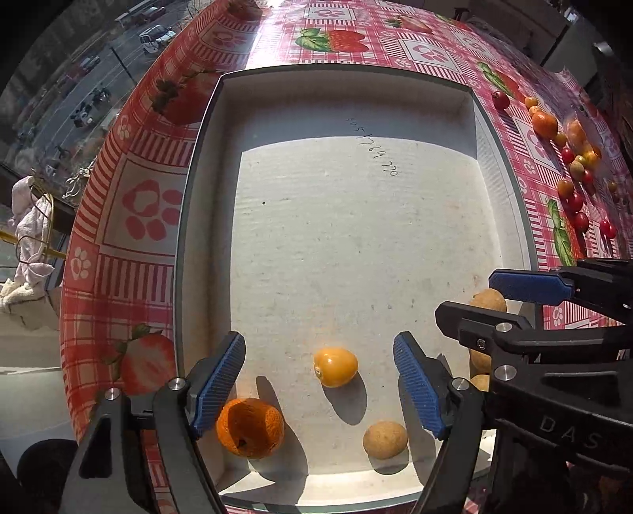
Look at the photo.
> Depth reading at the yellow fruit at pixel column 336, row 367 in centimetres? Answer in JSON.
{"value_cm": 11.6}
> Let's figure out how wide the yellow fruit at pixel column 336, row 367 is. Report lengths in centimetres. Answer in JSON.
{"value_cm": 2.3}
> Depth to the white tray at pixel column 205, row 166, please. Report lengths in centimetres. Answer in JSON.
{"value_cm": 13.0}
